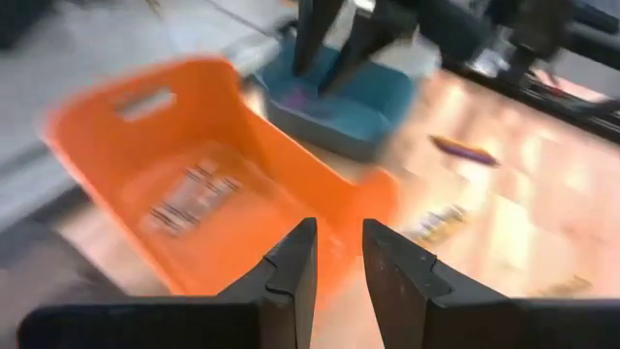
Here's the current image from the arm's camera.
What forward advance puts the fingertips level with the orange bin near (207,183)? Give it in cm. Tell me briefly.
25.1 centimetres in the pointing direction.
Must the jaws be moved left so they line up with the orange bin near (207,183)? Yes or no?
Yes
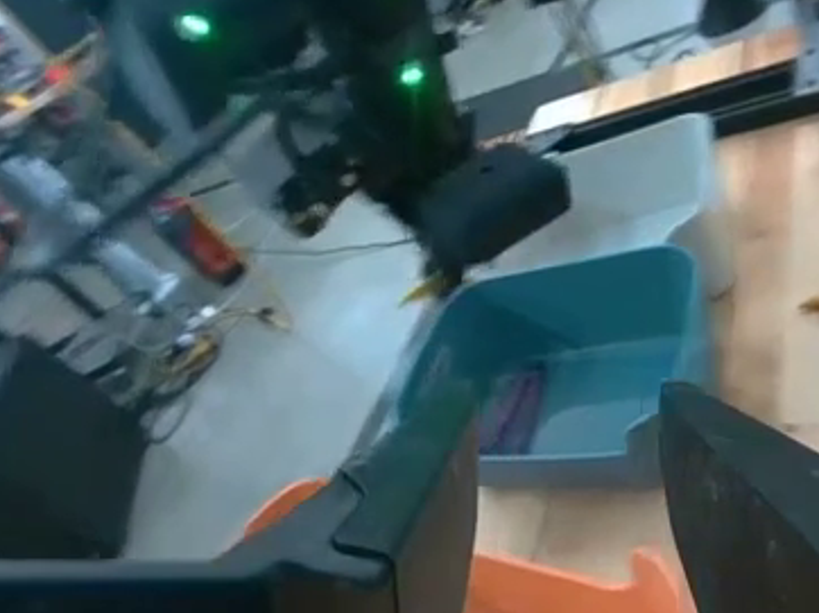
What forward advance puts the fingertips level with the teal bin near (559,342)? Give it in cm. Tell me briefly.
40.8 centimetres in the pointing direction.
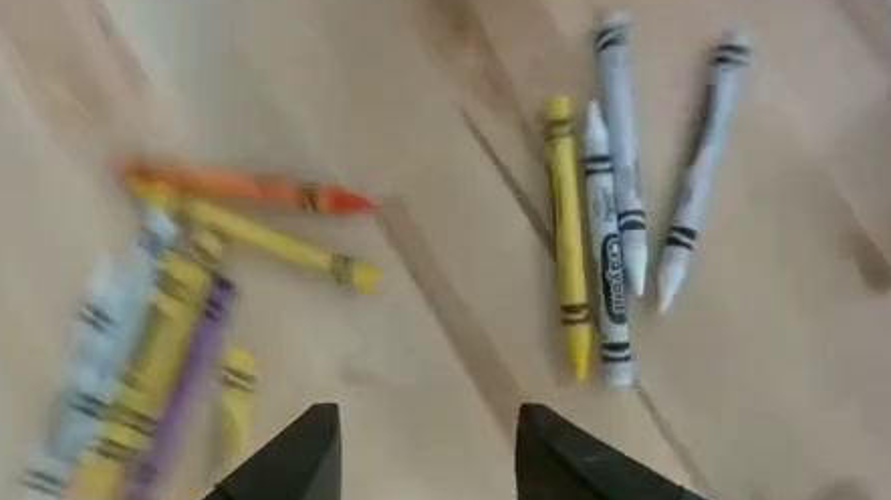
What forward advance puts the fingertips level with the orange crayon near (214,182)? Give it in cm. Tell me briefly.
13.4 centimetres in the pointing direction.
